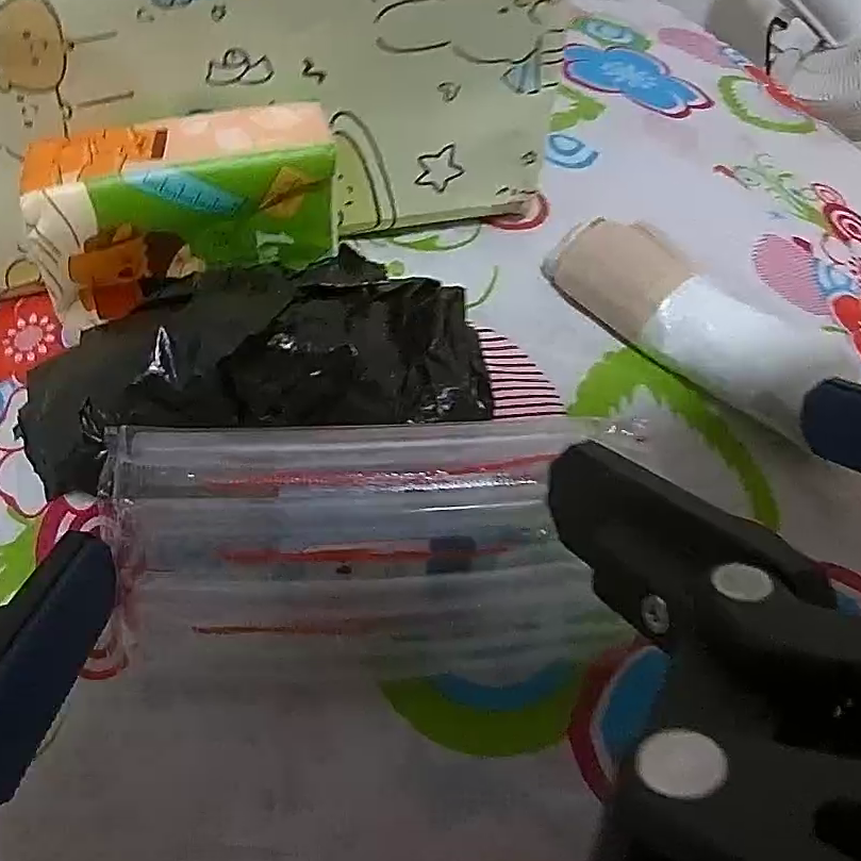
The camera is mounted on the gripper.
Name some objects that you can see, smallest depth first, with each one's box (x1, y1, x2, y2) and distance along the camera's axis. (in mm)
black plastic bag: [19, 247, 493, 497], 123 mm
tissue packet: [20, 103, 336, 334], 129 mm
white plastic roll: [638, 275, 858, 448], 145 mm

